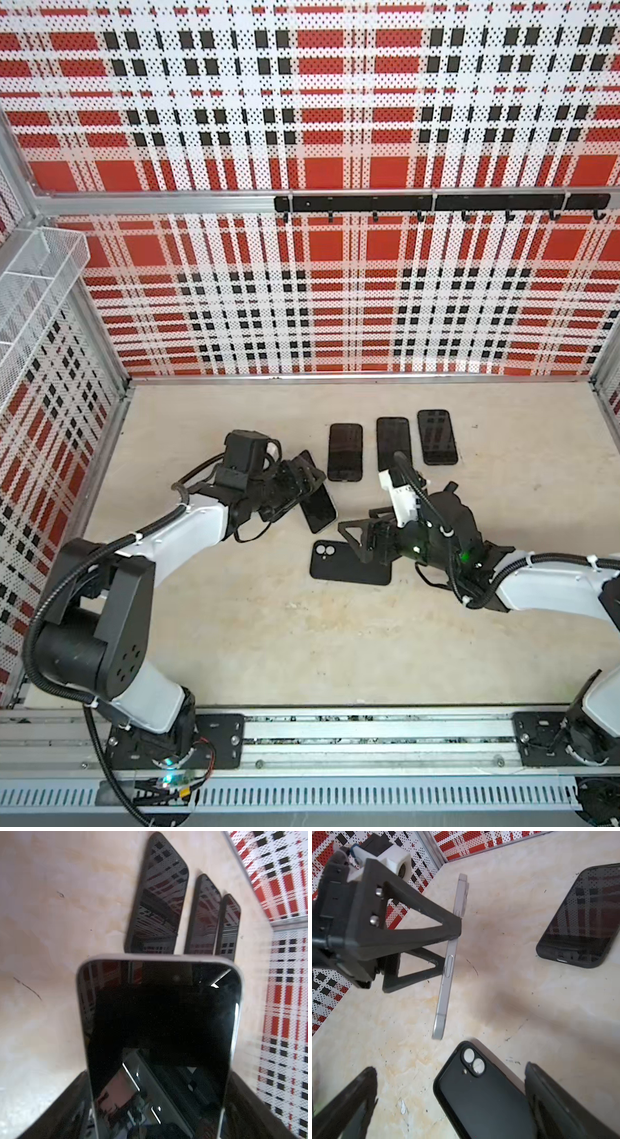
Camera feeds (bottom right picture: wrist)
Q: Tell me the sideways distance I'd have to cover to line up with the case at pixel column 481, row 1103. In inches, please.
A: For the case at pixel column 481, row 1103: 1.4 inches right.
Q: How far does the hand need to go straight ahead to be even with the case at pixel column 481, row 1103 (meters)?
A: I'd say 0.049 meters.
